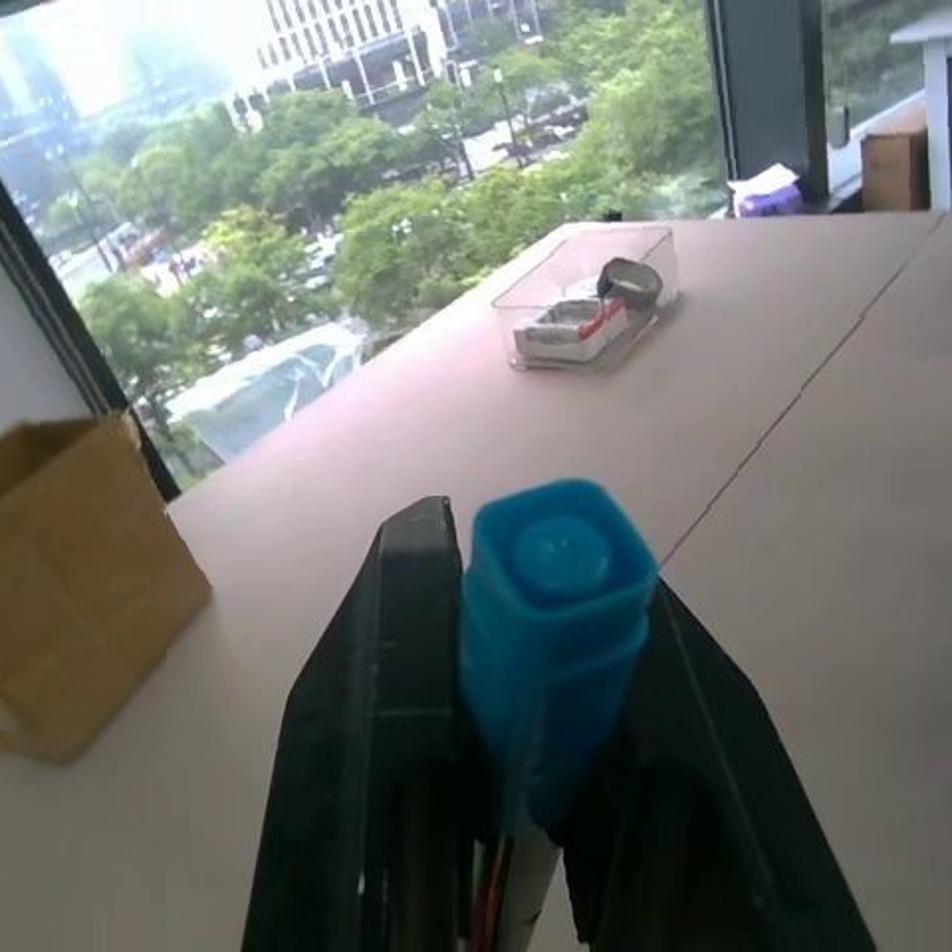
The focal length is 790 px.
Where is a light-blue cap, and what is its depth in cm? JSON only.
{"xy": [554, 609], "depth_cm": 5.7}
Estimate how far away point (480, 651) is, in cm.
6.1
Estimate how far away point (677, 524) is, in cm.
39.3
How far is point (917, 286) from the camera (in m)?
0.510
